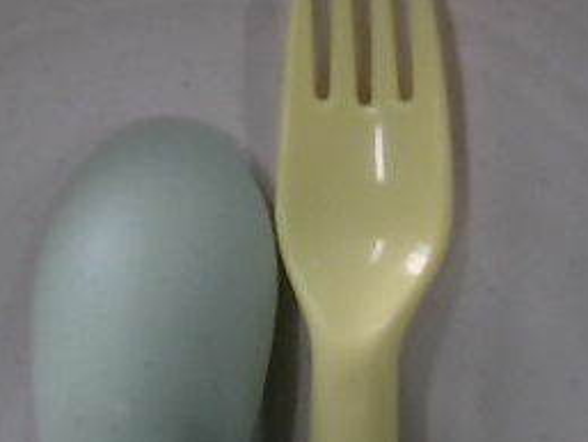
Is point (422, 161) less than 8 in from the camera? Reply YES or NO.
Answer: YES.
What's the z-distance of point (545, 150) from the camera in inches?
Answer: Roughly 5.9 in.
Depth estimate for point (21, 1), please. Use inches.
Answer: Roughly 5.9 in.
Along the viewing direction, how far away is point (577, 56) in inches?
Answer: Roughly 5.6 in.
